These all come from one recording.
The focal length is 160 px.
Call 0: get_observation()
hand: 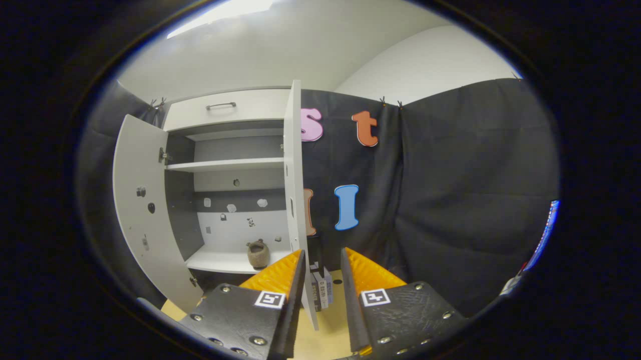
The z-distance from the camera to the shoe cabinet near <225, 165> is 19.6 inches.
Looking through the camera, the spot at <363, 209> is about 37.2 inches away.
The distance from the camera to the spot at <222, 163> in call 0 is 18.2 inches.
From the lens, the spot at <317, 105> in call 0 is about 34.9 inches away.
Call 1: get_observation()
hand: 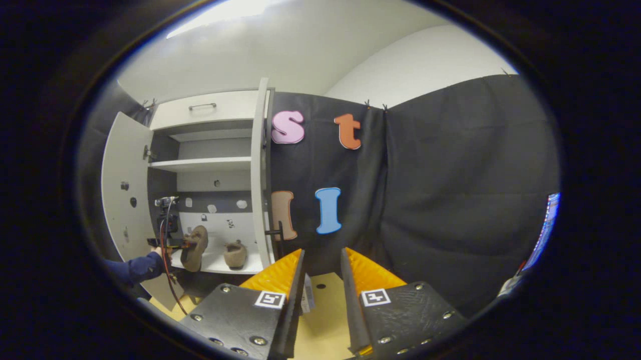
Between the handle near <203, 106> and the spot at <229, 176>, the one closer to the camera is the handle near <203, 106>.
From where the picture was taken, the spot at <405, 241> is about 31.2 inches away.
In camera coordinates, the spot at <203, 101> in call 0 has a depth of 16.1 inches.
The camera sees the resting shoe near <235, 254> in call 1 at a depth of 18.6 inches.
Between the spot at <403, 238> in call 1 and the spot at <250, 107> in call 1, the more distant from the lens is the spot at <403, 238> in call 1.
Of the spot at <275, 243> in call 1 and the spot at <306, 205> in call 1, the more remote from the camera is the spot at <306, 205> in call 1.
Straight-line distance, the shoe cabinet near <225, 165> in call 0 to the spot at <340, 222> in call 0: 27.4 inches.
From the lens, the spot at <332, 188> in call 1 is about 35.7 inches away.
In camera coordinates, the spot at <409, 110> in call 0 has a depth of 36.7 inches.
